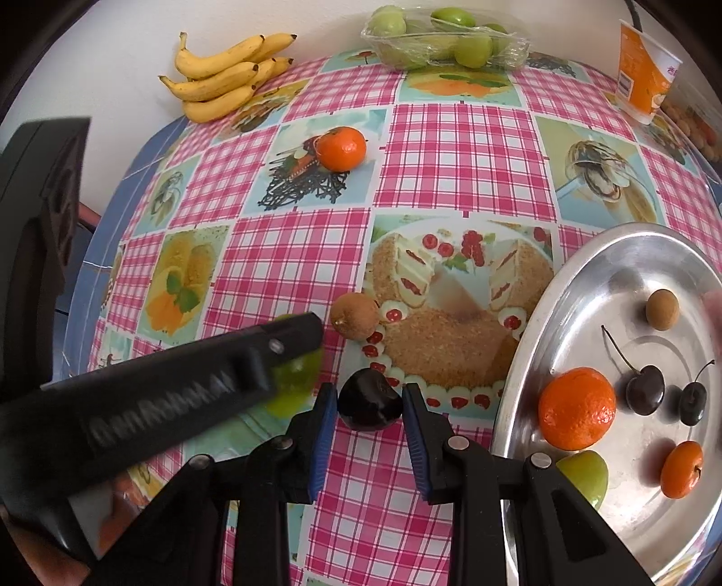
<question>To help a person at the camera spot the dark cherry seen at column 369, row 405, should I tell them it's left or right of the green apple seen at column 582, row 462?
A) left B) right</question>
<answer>A)</answer>
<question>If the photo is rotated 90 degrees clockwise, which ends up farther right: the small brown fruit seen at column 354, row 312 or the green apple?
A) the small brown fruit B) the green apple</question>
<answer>A)</answer>
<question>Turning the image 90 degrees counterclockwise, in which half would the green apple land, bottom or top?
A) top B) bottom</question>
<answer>A)</answer>
